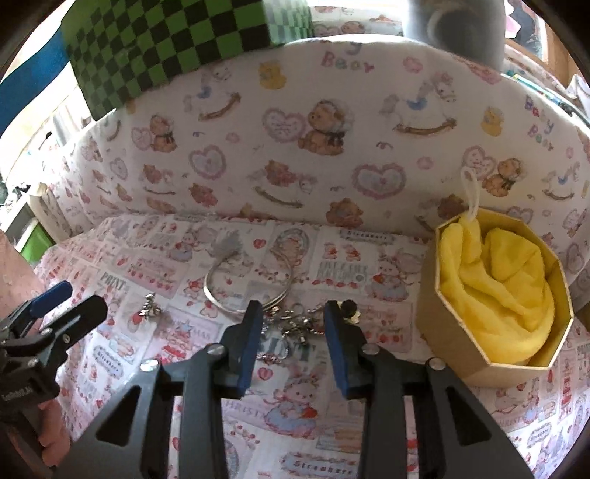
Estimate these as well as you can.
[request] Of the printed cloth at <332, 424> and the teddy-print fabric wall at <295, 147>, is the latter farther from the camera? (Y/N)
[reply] Y
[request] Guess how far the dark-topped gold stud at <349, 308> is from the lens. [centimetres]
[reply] 13.6 centimetres
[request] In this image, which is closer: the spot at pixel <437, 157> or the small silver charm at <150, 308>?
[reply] the spot at pixel <437, 157>
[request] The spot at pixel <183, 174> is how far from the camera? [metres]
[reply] 0.180 metres
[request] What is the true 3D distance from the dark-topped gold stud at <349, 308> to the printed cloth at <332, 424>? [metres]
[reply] 0.073 metres
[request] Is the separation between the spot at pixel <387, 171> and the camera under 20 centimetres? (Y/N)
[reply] Y
